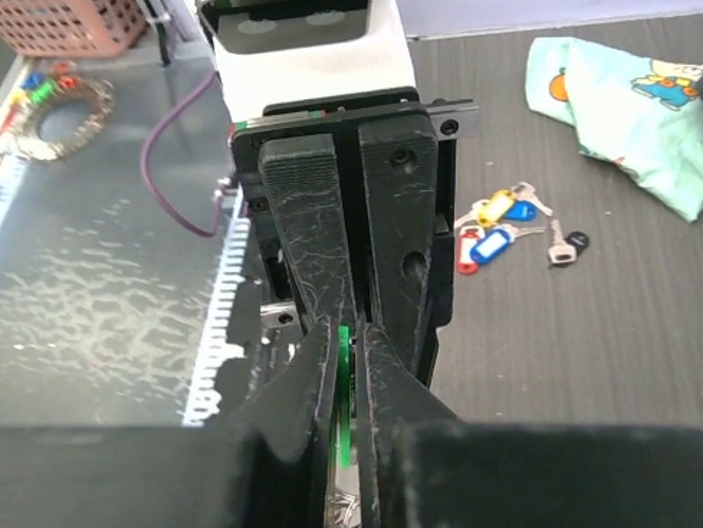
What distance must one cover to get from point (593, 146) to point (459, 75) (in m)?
0.210

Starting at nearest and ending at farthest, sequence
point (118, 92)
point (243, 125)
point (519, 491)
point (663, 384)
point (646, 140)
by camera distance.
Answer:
point (519, 491)
point (243, 125)
point (663, 384)
point (646, 140)
point (118, 92)

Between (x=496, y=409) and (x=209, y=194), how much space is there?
16.66 inches

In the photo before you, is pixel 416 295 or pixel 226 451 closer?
pixel 226 451

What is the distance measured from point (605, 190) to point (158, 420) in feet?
1.699

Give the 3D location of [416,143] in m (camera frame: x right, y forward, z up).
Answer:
(0.018, 0.159, 0.034)

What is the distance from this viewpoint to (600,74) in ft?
2.025

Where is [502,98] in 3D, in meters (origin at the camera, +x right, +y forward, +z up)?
(0.183, 0.681, 0.200)

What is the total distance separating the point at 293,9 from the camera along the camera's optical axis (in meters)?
0.143

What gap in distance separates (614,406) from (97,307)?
1.808 ft

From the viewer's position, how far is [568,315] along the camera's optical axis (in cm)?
53.2

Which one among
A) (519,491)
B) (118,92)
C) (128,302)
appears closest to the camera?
(519,491)

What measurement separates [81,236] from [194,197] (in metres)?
0.153

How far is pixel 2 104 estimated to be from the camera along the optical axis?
0.882m

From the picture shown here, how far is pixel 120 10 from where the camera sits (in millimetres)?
842

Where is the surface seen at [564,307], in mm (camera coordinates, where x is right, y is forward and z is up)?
(204, 538, -41)

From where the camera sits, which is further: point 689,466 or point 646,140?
point 646,140

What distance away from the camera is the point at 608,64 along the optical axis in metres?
0.628

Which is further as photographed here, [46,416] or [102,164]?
[102,164]

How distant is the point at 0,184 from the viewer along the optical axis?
2.593ft

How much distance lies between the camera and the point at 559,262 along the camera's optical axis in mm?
558

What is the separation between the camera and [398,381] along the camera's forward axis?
10.0 centimetres

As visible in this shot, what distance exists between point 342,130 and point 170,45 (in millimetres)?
796
